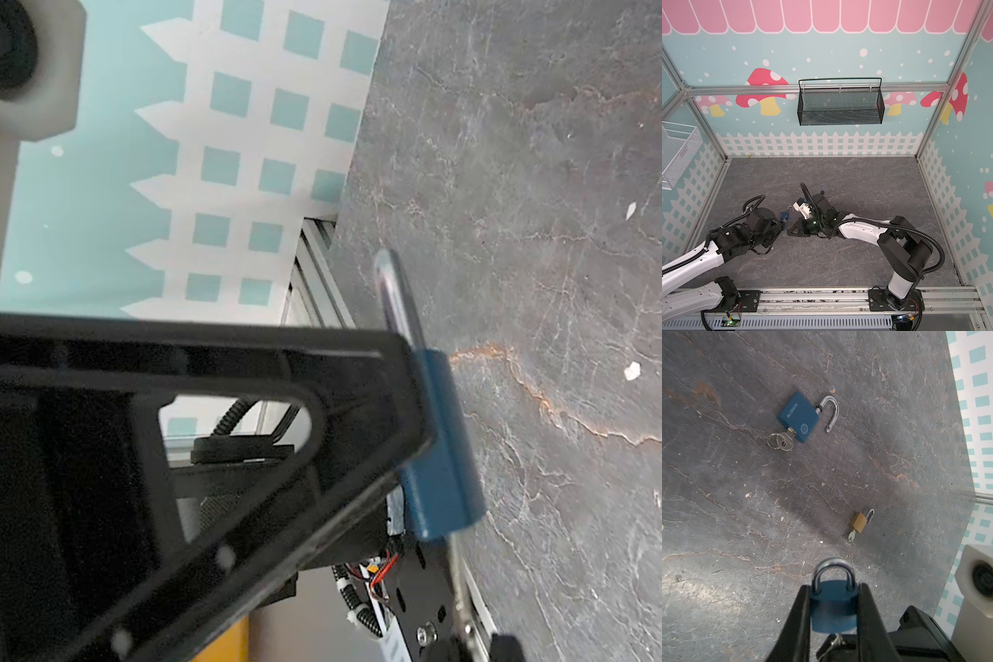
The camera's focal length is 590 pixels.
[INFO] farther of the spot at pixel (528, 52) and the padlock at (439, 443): spot at pixel (528, 52)
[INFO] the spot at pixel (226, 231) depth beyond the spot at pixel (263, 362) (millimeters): 515
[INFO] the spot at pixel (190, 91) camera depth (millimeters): 538
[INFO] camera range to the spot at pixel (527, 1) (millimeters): 285
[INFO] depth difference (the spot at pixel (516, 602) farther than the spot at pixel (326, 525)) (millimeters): 180
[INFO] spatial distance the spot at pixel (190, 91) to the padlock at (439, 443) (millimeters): 506
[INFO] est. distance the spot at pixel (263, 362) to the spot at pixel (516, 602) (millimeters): 234
